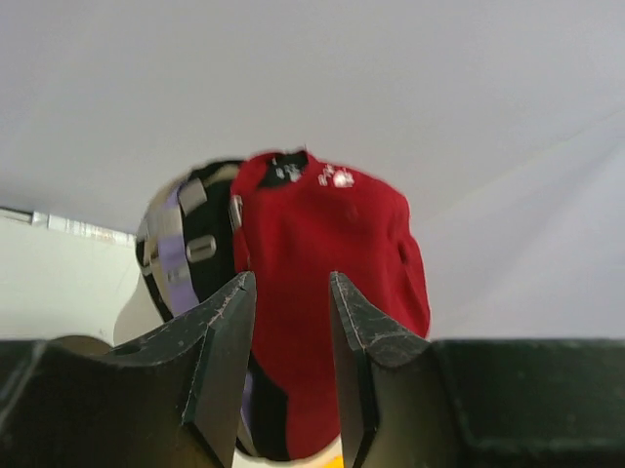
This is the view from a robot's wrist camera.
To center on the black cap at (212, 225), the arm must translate left.
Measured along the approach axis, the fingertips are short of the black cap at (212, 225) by 8 cm.
